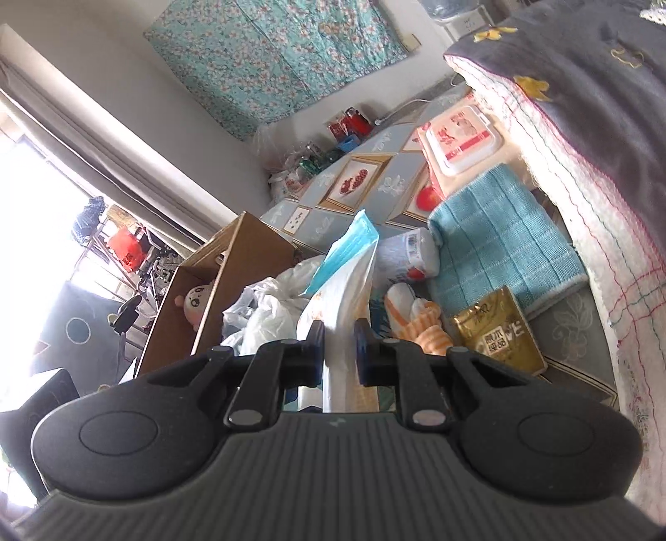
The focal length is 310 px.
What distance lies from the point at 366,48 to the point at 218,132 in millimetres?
1074

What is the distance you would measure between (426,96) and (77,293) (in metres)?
2.914

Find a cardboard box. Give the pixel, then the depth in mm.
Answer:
(232,266), 445 mm

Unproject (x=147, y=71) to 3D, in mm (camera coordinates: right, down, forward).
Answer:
(-1220, -1166, 1478)

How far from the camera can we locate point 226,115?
183.4 centimetres

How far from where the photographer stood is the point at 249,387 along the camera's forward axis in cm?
7.1

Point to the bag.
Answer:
[345, 292]

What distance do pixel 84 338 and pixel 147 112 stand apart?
5.811ft

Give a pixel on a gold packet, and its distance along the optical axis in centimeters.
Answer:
[498, 332], 21.1 centimeters

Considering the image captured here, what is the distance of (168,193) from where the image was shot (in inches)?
63.99

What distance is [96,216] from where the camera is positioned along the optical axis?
184.2cm

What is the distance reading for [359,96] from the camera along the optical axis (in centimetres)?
172.9

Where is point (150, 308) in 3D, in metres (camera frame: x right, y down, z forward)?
(-1.508, 0.448, 2.158)

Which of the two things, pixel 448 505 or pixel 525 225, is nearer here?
pixel 448 505

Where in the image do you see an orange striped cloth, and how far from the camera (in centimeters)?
(420, 321), 25.6 centimeters

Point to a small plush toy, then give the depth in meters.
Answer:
[196, 301], 0.590 meters

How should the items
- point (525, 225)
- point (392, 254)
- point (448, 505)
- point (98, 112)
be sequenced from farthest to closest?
point (98, 112)
point (392, 254)
point (525, 225)
point (448, 505)

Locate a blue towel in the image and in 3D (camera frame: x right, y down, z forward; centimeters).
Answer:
(504, 237), at (16.0, -1.5, 27.0)

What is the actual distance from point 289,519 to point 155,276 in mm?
2166

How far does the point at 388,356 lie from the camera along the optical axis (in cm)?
9.1

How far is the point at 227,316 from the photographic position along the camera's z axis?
354mm

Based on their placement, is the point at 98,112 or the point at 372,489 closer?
the point at 372,489

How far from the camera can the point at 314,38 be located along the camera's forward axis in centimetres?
144.8
